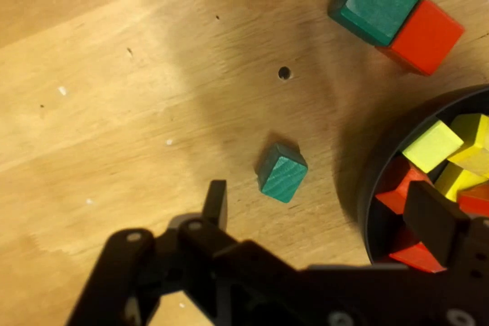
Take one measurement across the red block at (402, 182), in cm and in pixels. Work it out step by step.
Real size ≈ 3.6 cm
Opposite edges: (385, 204), (415, 167)
Apparent size = √((415 − 385)² + (204 − 167)²) = 48 px
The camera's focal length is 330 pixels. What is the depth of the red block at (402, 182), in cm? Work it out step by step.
Depth = focal length × real size / apparent size = 330 × 3.6 / 48 = 24.8 cm
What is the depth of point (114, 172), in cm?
26.3
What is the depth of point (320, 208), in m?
0.29
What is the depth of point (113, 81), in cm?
23.9
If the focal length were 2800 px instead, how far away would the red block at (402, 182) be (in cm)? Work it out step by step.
Depth = focal length × real size / apparent size = 2800 × 3.6 / 48 = 210.0 cm
